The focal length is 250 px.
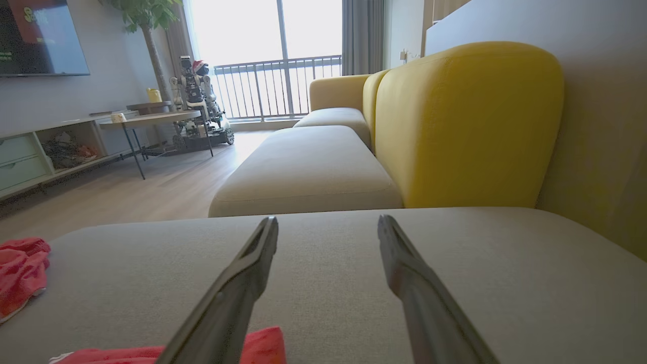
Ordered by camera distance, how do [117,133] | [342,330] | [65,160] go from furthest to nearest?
1. [117,133]
2. [65,160]
3. [342,330]

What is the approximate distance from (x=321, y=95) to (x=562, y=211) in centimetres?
261.6

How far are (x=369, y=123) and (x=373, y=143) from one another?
0.527ft

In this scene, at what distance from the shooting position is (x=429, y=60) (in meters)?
0.60

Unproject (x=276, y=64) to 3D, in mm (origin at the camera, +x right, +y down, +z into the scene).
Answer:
(-693, -2036, 3647)

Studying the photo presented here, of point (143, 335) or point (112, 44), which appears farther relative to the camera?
point (112, 44)

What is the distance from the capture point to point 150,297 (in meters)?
0.30

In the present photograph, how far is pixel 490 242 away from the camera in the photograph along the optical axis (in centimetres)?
36.5

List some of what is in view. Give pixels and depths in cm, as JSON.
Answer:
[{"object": "table", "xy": [152, 122], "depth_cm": 201.3}]

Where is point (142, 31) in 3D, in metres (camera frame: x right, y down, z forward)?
(-2.166, -2.045, 2.869)

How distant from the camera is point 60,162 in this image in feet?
6.23

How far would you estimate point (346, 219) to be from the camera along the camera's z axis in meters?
0.46

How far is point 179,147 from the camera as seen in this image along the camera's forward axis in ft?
9.10

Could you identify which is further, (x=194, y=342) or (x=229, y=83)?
(x=229, y=83)

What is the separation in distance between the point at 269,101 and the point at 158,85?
1468 mm

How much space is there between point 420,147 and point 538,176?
10.80 inches

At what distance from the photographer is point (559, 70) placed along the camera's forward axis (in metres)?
0.48

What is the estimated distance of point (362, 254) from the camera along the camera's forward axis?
34.9 centimetres
